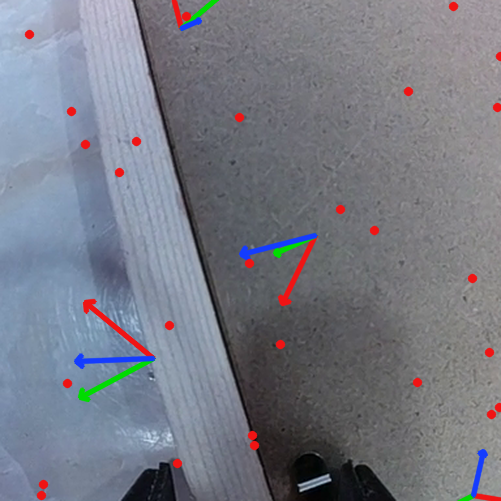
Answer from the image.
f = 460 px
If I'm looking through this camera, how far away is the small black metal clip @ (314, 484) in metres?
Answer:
0.098
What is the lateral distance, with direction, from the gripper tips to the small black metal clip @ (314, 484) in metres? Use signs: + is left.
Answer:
-0.014
